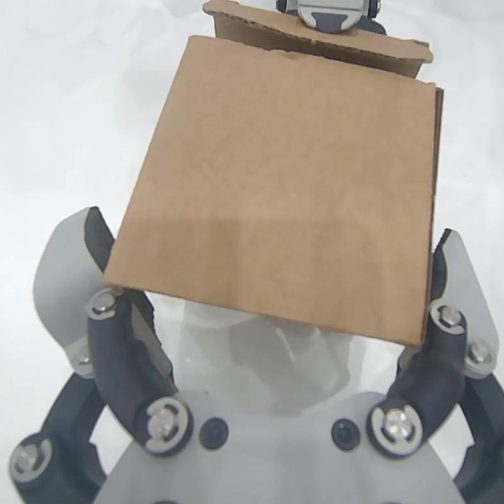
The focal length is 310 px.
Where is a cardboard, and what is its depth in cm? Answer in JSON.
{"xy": [284, 194], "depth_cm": 8.5}
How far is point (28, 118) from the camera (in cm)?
17.5
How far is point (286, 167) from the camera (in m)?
0.087
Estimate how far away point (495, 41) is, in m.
0.212
